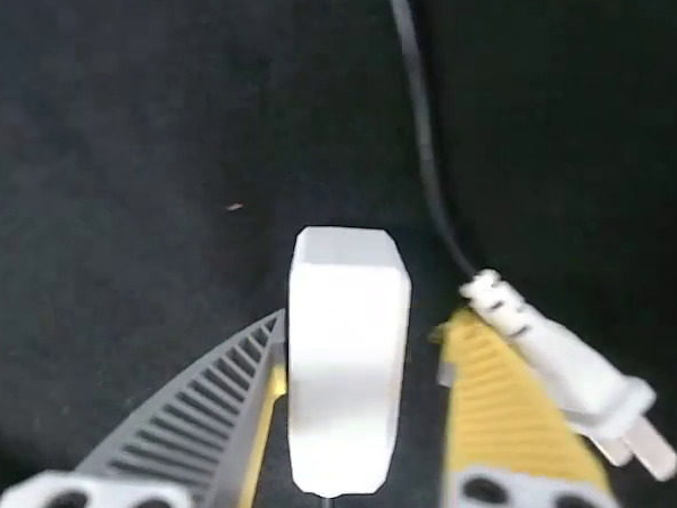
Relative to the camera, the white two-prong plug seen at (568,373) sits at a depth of 10.1 cm.
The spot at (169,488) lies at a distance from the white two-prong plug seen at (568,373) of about 7.4 cm.
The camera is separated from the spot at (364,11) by 9.7 cm.
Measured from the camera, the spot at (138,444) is 8.3 cm away.
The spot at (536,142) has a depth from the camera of 10.2 cm.
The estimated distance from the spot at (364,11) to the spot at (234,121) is 3.3 cm.
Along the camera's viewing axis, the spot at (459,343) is 10.8 cm out.
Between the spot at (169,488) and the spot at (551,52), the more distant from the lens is the spot at (551,52).
